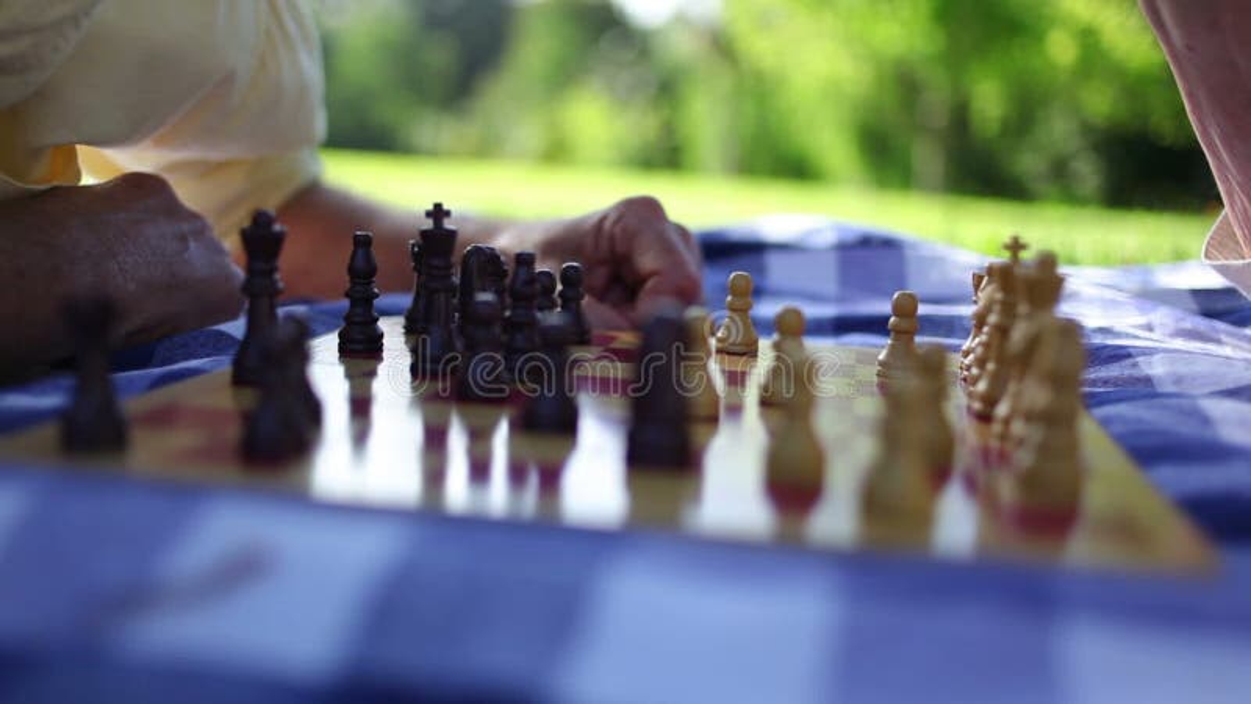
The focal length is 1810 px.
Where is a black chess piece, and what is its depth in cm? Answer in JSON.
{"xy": [437, 299], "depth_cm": 77.6}
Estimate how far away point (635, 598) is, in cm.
52.7
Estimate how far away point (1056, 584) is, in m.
0.519
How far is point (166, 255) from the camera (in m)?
0.842
